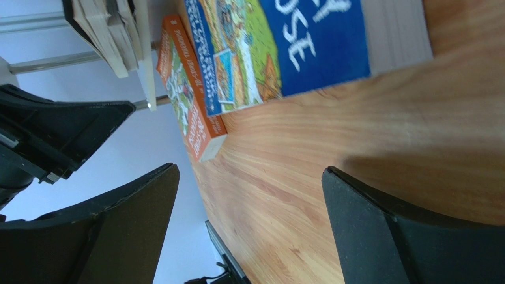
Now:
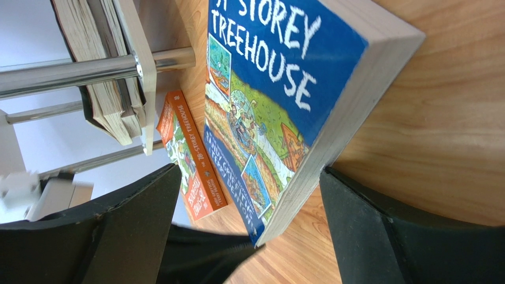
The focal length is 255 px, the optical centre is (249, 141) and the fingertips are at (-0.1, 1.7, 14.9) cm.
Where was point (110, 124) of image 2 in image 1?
[96, 35]
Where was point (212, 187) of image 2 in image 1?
[211, 115]
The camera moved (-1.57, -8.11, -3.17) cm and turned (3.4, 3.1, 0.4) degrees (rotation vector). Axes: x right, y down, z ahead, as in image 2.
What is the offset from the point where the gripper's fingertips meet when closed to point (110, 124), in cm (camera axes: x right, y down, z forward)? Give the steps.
In image 1: (96, 35)
Lens distortion: small
Without the rotation = (96, 35) rotated by (-3.4, -3.1, -0.4) degrees = (80, 50)
Parallax in y = 50 - 124 = -74 px
Pixels from centre = 50 - 141 = -91 px
Depth = (focal length · move down - pixels from centre · move ahead) / parallax = (255 · (-8.11) - (-91) · (-3.17)) / (-74) = (-2068.05 - 288.47) / (-74) = -2356.52 / (-74) = 31.8 cm
Right of the camera = (x - centre x) · depth / focal length = (110 - 249) · 31.8 / 255 = -17.3 cm
Down from the camera = (y - centre y) · depth / focal length = (124 - 141) · 31.8 / 255 = -2.1 cm
Offset = (right, down, depth) - fingertips = (-17.3, -2.1, 31.8) - (-0.1, 1.7, 14.9) = (-17.2, -3.8, 16.9) cm
Would the fingertips close on that exact spot? no
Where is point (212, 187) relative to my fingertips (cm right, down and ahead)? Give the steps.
In image 1: (211, 115)
Lens distortion: small
Without the rotation = (211, 115) rotated by (-3.4, -3.1, -0.4) degrees = (197, 130)
Parallax in y = 130 - 187 = -57 px
Pixels from centre = 130 - 141 = -11 px
Depth = (focal length · move down - pixels from centre · move ahead) / parallax = (255 · (-8.11) - (-11) · (-3.17)) / (-57) = (-2068.05 - 34.87) / (-57) = -2102.92 / (-57) = 36.9 cm
Right of the camera ≈ -5.2 cm
Down from the camera ≈ 6.8 cm
Offset = (right, down, depth) - fingertips = (-5.2, 6.8, 36.9) - (-0.1, 1.7, 14.9) = (-5.1, 5.1, 22.0) cm
Would the fingertips close on that exact spot? no
